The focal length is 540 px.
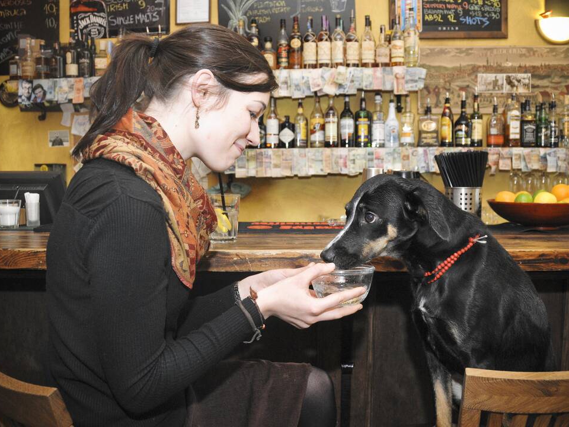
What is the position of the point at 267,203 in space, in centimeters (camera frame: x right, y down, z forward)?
(-13, -8, 412)

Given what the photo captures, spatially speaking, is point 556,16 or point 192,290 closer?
point 192,290

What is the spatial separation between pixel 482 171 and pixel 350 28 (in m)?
1.90

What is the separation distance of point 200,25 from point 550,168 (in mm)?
3042

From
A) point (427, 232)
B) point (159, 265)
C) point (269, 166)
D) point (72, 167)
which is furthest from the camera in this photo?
point (72, 167)

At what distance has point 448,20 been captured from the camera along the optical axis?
3861 millimetres

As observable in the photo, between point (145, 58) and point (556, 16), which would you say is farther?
point (556, 16)

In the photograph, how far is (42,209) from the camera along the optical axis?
246 centimetres

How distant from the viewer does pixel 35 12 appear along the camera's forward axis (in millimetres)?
4285

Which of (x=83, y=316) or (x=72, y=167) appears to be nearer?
(x=83, y=316)

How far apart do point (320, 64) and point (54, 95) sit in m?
1.80

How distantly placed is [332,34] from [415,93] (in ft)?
2.48

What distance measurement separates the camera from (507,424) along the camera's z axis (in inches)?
32.9

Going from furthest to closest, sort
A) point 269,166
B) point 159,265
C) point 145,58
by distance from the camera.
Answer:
1. point 269,166
2. point 145,58
3. point 159,265

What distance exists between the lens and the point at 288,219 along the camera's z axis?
4133 mm

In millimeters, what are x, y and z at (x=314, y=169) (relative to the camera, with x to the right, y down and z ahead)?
(195, -284, 3546)

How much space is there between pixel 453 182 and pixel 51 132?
11.0 ft

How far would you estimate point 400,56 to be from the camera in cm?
343

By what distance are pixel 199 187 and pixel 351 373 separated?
848 mm

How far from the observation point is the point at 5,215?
7.68 ft

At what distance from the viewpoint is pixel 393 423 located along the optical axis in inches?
72.2

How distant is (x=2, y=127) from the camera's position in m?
4.42

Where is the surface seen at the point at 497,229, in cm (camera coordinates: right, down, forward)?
(84, 6, 213)
